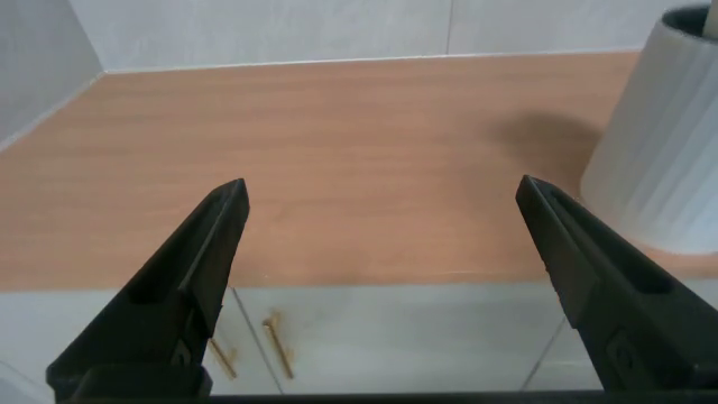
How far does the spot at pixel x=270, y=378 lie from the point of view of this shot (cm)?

Around 53.8 centimeters.

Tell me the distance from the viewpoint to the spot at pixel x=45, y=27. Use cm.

66.7 centimeters from the camera.

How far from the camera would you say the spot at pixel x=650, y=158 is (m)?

I'd say 0.333 meters.

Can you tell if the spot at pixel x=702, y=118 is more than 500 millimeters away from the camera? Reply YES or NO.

NO

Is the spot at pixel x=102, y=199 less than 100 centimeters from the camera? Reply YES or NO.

YES

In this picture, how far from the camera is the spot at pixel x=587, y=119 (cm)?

About 56.7 centimeters.

